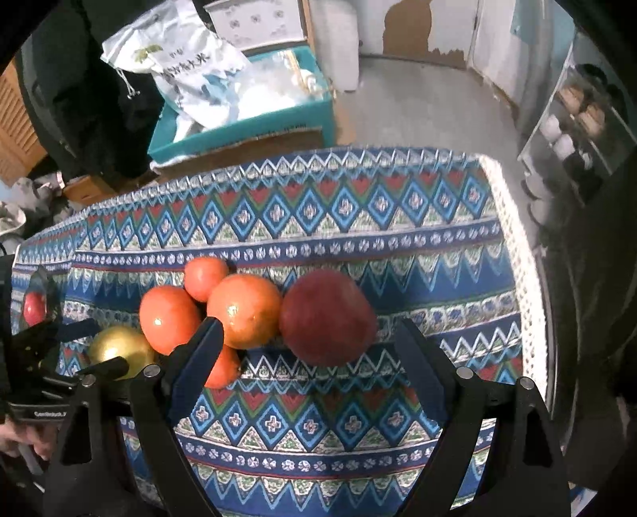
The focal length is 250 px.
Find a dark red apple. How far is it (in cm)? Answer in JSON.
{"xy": [326, 320], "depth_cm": 15.0}
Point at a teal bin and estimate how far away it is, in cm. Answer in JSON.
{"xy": [315, 113], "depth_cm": 35.9}
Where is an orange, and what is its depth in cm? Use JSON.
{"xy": [246, 302], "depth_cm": 17.7}
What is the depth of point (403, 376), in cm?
18.3
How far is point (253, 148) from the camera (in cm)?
40.2
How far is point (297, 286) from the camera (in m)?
0.172
